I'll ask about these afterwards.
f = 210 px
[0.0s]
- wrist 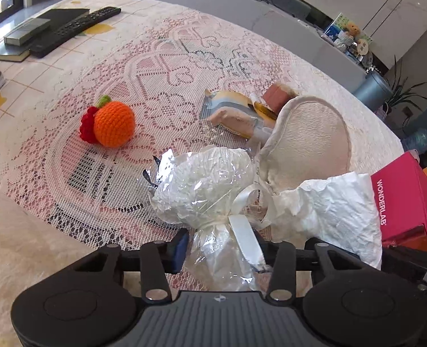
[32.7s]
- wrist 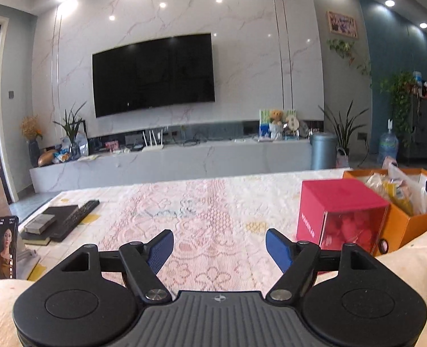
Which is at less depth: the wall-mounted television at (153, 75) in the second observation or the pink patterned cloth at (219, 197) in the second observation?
The pink patterned cloth.
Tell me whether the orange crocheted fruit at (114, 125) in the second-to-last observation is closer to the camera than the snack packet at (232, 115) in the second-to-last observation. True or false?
True.
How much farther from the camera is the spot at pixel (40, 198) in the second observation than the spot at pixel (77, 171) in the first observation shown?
1.544 metres.
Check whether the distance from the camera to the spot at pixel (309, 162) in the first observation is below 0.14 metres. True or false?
False.
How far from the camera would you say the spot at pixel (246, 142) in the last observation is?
Around 1.868 metres.
